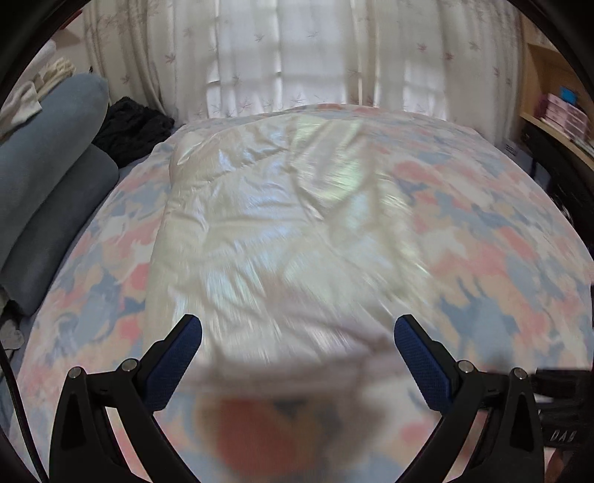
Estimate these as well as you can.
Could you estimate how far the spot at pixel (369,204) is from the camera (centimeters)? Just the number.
17.8

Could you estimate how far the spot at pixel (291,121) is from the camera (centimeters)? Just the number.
21.8

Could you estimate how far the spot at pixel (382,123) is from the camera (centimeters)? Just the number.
69.2

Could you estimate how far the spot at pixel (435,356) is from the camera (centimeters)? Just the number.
7.1

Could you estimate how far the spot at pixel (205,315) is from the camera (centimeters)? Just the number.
15.6

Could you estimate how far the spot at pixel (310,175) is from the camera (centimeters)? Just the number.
19.3

